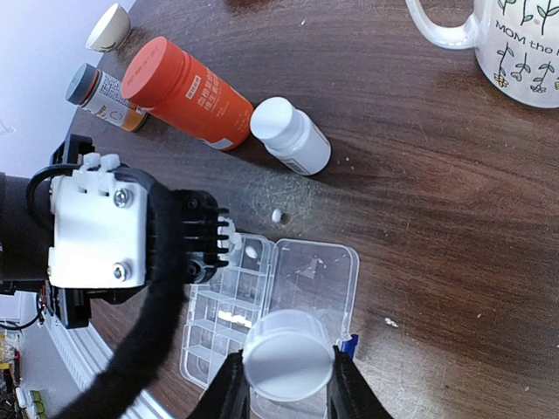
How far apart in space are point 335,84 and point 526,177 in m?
0.156

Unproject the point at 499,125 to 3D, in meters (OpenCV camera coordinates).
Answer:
(0.140, -0.053, 0.152)

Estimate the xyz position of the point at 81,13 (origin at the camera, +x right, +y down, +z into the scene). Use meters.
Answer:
(-0.517, -0.496, 0.519)

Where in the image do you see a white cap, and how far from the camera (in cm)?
[288, 347], 8.0 cm

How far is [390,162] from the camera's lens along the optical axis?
0.186 meters

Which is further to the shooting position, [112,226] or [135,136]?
[135,136]

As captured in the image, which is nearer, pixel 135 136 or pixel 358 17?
pixel 358 17

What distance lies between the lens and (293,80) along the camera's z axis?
9.52 inches

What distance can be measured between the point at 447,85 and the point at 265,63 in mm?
169

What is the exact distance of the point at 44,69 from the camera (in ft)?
1.614

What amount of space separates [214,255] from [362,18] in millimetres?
239

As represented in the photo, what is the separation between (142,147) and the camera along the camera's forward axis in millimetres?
339

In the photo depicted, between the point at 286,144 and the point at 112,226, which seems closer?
the point at 112,226

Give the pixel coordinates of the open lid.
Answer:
(314, 271)

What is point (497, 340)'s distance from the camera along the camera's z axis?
0.128 m

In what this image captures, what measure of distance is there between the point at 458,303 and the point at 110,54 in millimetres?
745

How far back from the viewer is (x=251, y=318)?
0.211 metres

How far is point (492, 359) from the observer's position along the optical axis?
0.127 metres

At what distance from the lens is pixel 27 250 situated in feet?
0.335
